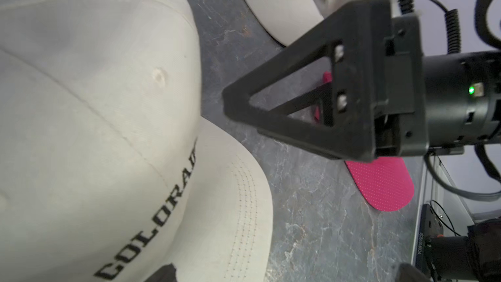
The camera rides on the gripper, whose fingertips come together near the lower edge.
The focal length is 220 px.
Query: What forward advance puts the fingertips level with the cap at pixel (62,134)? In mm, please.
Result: Roughly 10 mm ahead of the tips.
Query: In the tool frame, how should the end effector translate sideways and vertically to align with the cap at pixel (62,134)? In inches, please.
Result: It's 3.0 in left and 2.3 in up in the gripper's frame.
